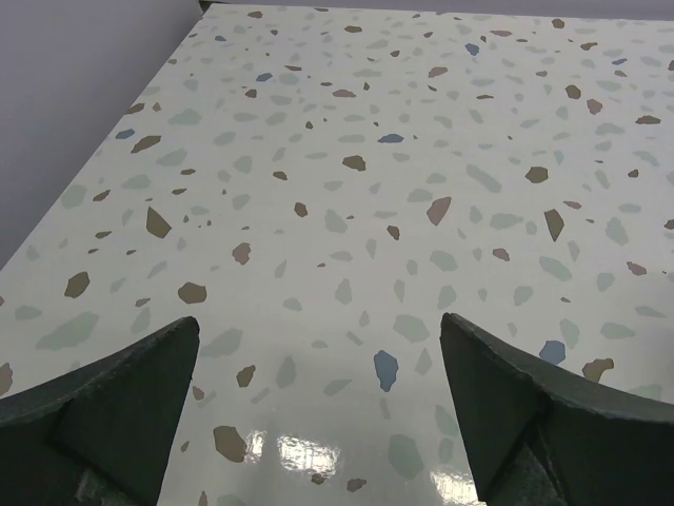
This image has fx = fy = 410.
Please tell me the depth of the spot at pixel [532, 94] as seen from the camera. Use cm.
The depth of the spot at pixel [532, 94] is 34.5 cm.

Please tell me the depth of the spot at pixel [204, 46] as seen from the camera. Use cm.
The depth of the spot at pixel [204, 46] is 41.8 cm.

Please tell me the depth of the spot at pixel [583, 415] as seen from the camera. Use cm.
The depth of the spot at pixel [583, 415] is 6.5 cm.

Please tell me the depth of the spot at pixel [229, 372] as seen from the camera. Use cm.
The depth of the spot at pixel [229, 372] is 21.7 cm.

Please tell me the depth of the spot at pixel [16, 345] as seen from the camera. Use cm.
The depth of the spot at pixel [16, 345] is 23.2 cm.

